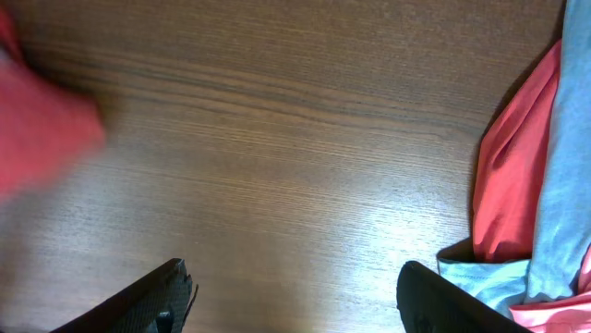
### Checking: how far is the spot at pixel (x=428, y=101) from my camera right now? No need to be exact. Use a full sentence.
Measured from the camera, the spot at pixel (x=428, y=101) is 10 in away.

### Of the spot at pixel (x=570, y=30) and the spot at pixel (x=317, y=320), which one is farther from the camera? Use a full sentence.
Seen from the camera, of the spot at pixel (x=317, y=320) and the spot at pixel (x=570, y=30) the further one is the spot at pixel (x=317, y=320).

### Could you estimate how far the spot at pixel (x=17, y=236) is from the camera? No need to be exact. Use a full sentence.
The range from the camera to the spot at pixel (x=17, y=236) is 12 in.

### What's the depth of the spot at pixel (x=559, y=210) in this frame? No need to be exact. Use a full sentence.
The distance from the camera to the spot at pixel (x=559, y=210) is 10 in.

